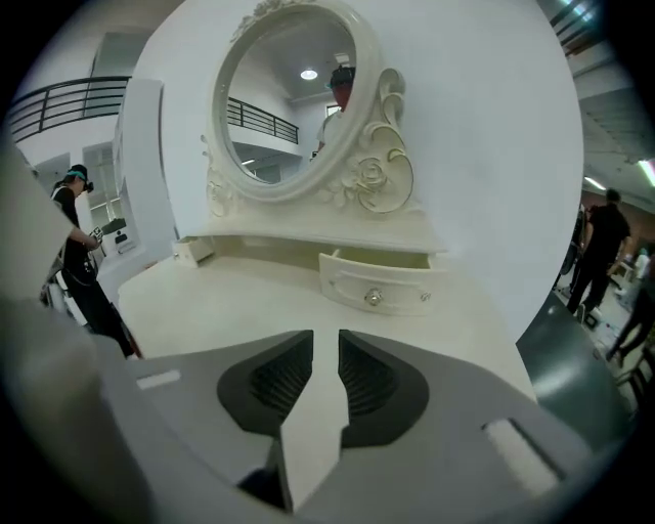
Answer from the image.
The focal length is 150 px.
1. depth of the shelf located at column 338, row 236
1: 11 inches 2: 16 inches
1
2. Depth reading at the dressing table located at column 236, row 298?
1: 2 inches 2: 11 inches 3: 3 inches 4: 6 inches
2
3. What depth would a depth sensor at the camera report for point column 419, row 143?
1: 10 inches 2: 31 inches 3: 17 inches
1
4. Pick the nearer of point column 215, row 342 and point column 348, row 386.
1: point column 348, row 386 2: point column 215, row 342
1
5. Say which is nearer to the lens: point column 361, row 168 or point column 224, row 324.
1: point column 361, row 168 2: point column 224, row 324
2
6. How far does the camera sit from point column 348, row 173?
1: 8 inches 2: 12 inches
2
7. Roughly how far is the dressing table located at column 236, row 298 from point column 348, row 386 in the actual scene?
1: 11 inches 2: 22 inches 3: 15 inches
1
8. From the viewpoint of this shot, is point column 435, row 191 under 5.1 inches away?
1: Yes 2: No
2
